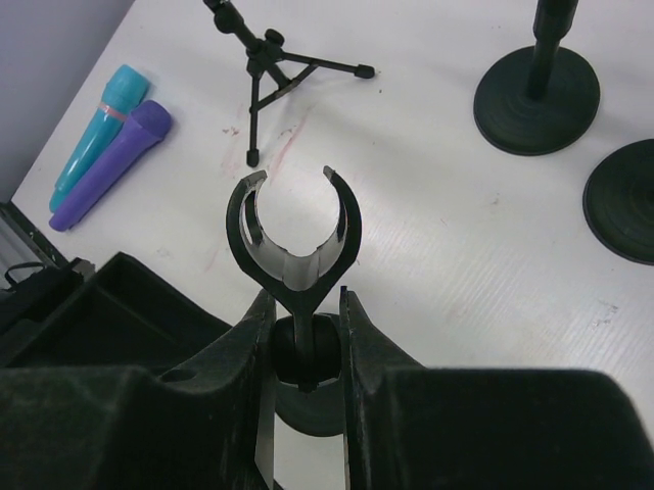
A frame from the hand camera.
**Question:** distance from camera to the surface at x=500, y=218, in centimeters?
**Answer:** about 38.4 centimeters

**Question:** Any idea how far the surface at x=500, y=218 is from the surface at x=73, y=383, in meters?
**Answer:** about 0.399 meters

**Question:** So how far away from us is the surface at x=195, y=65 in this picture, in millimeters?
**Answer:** about 555 millimeters

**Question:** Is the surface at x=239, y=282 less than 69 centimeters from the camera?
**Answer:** yes

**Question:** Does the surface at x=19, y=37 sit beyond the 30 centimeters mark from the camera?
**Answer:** yes

